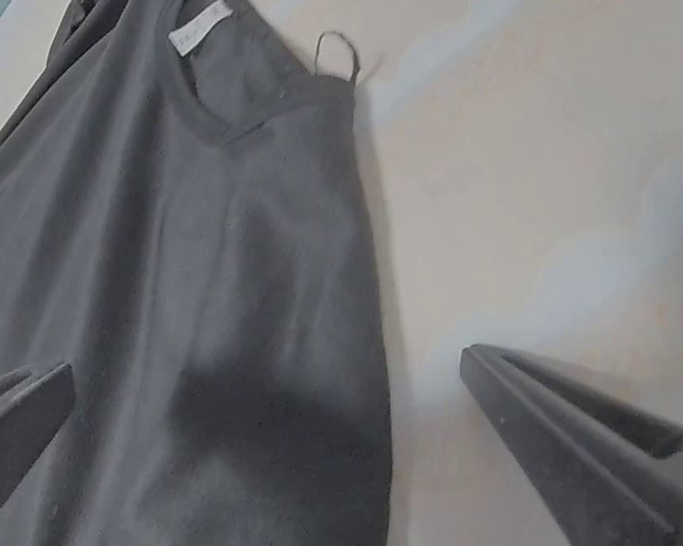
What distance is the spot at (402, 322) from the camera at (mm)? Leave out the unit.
110
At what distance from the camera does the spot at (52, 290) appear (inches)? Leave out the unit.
7.6
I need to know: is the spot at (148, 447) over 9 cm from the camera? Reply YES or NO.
YES.
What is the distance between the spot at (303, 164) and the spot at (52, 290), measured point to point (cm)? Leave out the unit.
15.7
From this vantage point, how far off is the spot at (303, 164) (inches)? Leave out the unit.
4.9
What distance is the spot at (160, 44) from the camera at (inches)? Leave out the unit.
7.1
